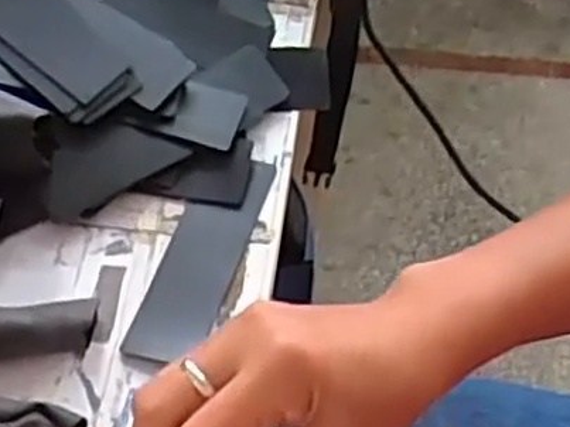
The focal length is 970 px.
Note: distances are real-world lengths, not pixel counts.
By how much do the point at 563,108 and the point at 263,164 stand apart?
110.0cm

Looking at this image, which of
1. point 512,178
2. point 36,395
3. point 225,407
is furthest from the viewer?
point 512,178

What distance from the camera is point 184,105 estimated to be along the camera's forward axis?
0.629m

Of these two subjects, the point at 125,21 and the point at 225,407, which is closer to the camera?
the point at 225,407

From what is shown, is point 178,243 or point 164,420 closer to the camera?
point 164,420

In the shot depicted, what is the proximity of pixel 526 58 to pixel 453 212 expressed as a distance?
437mm

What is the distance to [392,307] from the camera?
0.398 m

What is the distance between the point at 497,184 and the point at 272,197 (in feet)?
2.942

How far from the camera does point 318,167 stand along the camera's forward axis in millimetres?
944

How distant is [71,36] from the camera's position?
0.626 metres

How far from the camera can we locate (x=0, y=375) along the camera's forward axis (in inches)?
21.64

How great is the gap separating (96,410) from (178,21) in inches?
10.48

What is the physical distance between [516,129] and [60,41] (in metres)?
1.112

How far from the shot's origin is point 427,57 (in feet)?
5.631

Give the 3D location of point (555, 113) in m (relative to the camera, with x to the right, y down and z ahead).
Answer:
(0.452, -0.167, 1.602)

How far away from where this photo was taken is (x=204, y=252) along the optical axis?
59.1 centimetres

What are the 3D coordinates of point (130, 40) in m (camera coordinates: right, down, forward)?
(-0.099, -0.111, 0.629)

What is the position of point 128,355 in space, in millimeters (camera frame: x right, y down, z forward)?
(-88, 80, 554)

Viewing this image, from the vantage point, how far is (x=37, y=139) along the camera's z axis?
0.582 metres

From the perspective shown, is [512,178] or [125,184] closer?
[125,184]

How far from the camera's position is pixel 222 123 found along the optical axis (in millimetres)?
620

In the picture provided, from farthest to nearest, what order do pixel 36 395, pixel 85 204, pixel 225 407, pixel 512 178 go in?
pixel 512 178 → pixel 85 204 → pixel 36 395 → pixel 225 407

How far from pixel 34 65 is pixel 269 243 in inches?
7.28
